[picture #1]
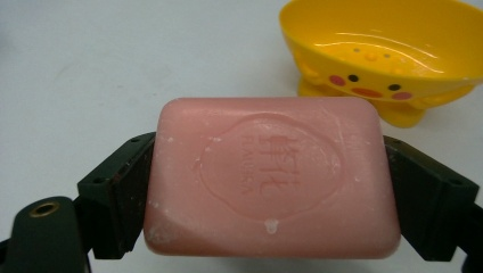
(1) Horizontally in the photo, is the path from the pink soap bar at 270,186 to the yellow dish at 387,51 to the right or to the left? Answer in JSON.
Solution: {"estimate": "right"}
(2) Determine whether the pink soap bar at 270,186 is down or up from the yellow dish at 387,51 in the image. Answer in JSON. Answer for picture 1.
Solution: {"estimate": "down"}
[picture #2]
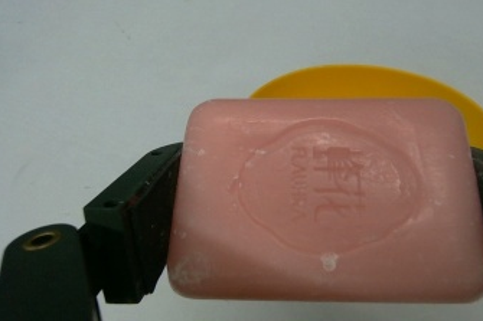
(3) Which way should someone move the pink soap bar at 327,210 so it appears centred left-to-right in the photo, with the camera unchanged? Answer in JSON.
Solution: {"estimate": "left"}
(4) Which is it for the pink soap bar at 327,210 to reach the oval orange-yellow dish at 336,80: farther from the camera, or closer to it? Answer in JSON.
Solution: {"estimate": "farther"}
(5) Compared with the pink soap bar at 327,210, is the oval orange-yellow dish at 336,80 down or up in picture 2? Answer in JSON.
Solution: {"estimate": "up"}
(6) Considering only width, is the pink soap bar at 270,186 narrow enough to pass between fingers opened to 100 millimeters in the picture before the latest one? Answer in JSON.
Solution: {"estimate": true}
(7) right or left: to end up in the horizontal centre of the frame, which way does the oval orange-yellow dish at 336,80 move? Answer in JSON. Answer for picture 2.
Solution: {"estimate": "left"}
